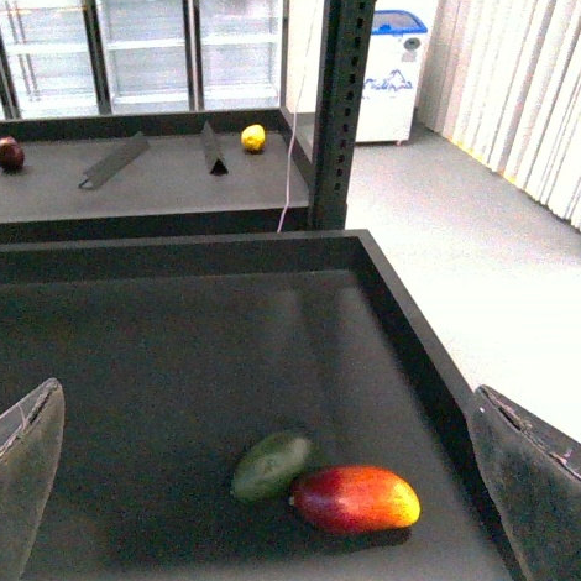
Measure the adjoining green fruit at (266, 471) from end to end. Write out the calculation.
Physical size ≈ 9.0 cm
Edge pixels: (241, 500), (301, 435)
Size in the image = sqrt((301 - 241)^2 + (500 - 435)^2) = 88 px
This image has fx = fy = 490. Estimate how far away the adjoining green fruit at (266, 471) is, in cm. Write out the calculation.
Depth = focal length * physical size / size in the image = 490 * 9.0 / 88 = 50.1 cm
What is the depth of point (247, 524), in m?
0.490
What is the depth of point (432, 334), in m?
0.656
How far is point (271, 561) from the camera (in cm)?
46.0
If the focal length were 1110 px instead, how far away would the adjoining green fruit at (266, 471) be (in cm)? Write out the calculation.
Depth = focal length * physical size / size in the image = 1110 * 9.0 / 88 = 113.5 cm
